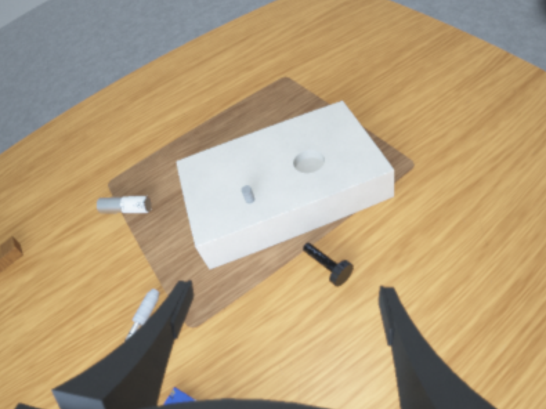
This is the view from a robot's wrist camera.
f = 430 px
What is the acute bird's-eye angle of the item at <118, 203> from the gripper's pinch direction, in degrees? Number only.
2
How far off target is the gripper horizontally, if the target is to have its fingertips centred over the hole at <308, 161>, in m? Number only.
0.229
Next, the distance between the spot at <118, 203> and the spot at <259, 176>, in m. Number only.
0.170
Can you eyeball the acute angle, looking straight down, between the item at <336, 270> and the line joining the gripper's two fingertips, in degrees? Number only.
44
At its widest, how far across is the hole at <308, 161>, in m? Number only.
0.031
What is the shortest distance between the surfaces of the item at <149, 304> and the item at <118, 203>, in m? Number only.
0.099
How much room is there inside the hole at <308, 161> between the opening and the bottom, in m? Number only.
0.011
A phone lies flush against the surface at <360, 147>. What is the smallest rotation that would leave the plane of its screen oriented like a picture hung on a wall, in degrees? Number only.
90
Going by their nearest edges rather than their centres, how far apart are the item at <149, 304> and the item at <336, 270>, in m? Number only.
0.141
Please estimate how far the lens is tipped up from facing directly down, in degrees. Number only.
40
